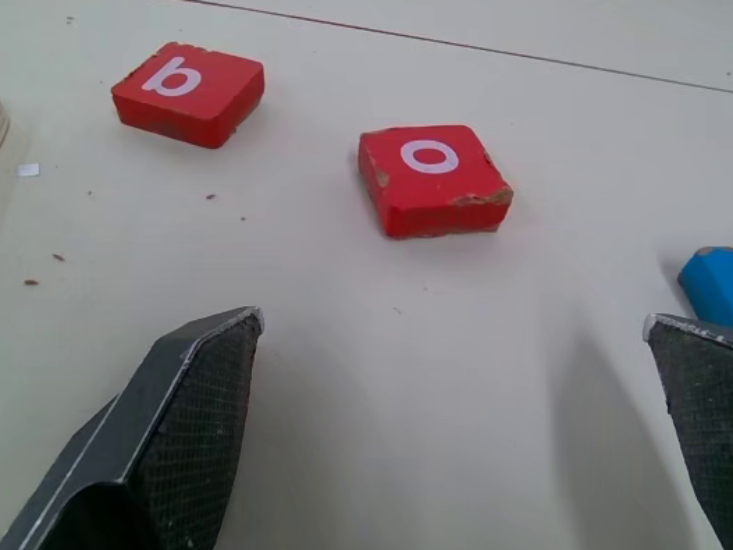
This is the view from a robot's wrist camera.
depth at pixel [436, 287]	123 mm.
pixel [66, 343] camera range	105 mm.
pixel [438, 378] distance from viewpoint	108 mm.
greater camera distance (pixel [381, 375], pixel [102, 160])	Pixel [102, 160].
